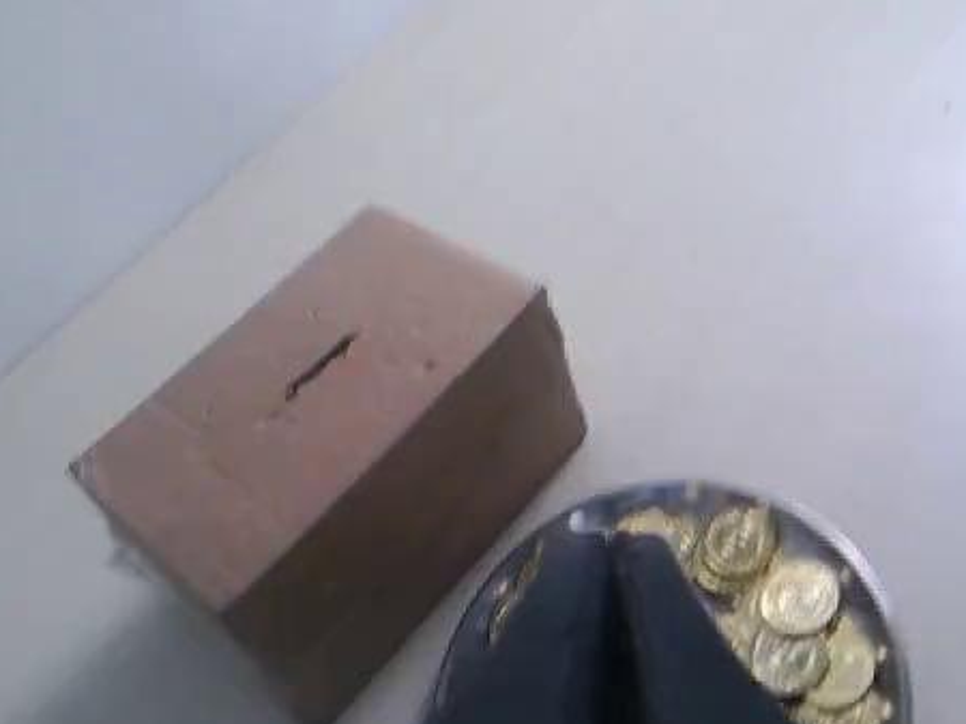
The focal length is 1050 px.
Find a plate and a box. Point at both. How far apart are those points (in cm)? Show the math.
Plate: pixel (891, 662), depth ~ 43.5 cm
Box: pixel (335, 473), depth ~ 44.2 cm
Gap in the image plane ~ 24.2 cm
Depth gap = 44.2 - 43.5 = 0.7 cm
Total distance = sqrt(gap in the image plane**2 + depth gap**2) = sqrt(24.2**2 + 0.7**2) = 24.2 cm
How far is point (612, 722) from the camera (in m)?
0.10
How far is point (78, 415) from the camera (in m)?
0.66
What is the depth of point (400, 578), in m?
0.48
